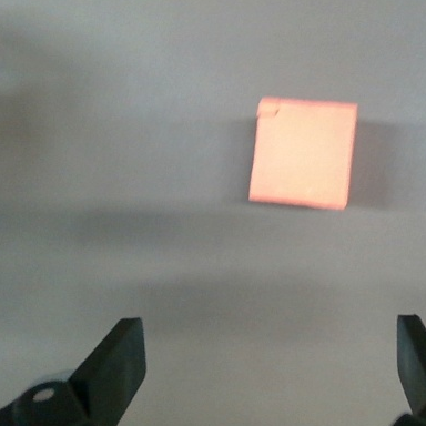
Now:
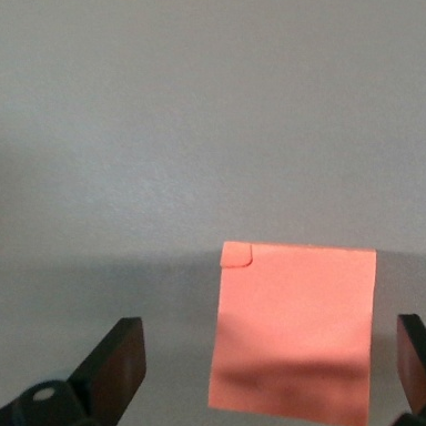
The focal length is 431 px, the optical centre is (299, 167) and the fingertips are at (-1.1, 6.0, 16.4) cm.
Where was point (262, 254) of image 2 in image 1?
[285, 106]
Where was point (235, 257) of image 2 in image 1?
[268, 108]
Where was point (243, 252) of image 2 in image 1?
[273, 104]
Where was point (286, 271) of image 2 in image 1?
[300, 119]
